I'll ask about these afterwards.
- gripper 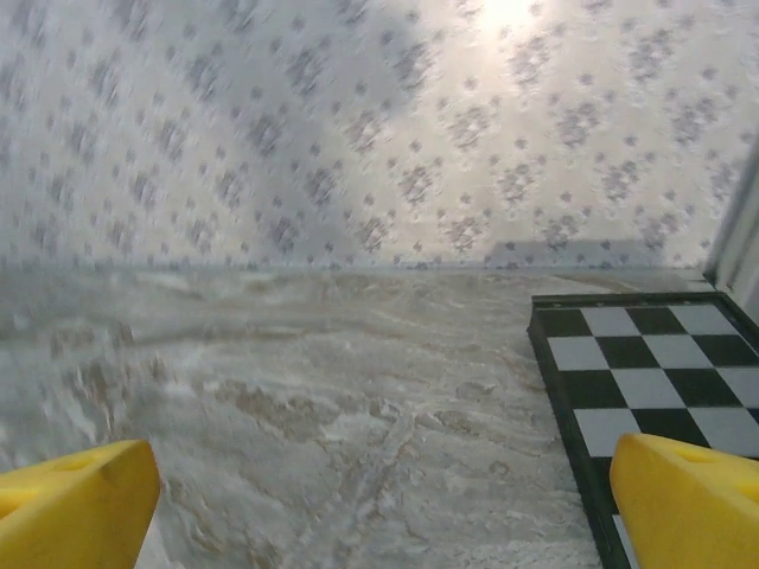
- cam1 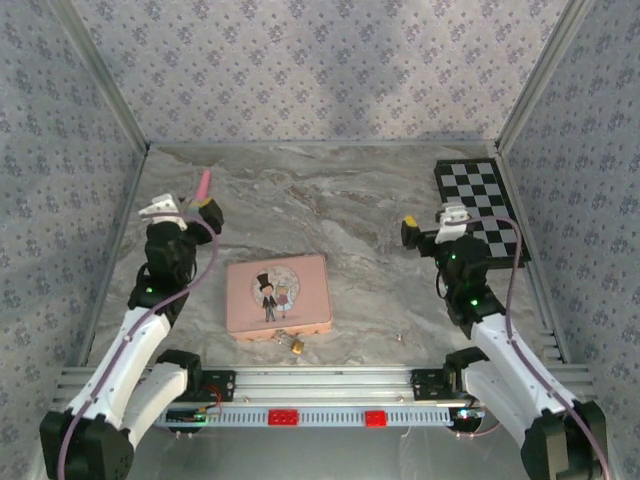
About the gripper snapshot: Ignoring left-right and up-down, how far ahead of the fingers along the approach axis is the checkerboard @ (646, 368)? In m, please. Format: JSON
{"value_m": 0.232}
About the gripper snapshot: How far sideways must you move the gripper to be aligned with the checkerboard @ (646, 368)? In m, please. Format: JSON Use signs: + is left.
{"left_m": -0.211}
